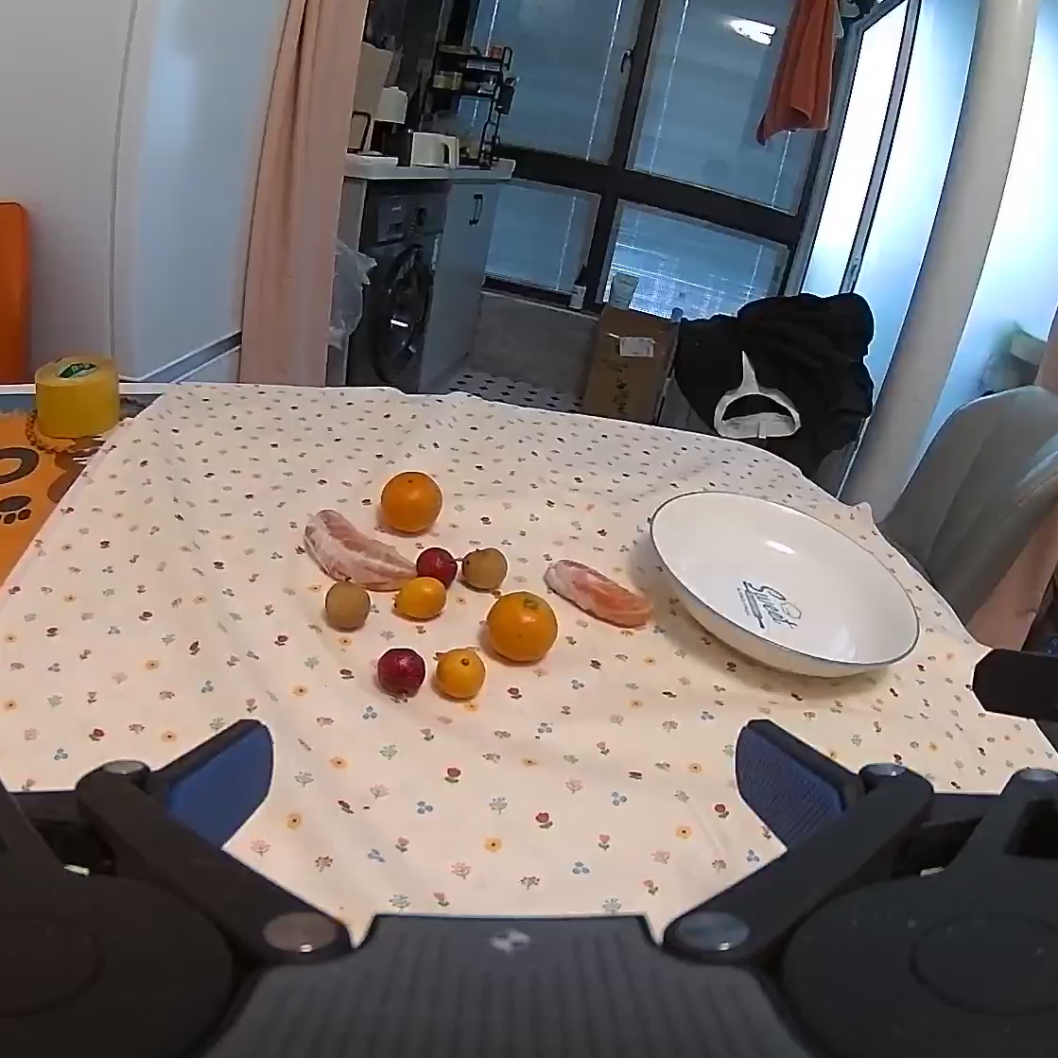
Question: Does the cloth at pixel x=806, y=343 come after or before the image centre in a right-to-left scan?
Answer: Before

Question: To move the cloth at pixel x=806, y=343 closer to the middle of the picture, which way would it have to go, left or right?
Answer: Left

